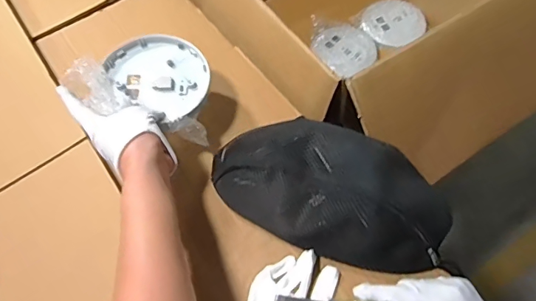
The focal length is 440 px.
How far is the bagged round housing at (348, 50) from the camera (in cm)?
91.9
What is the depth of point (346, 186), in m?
0.476
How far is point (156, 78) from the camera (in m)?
0.541
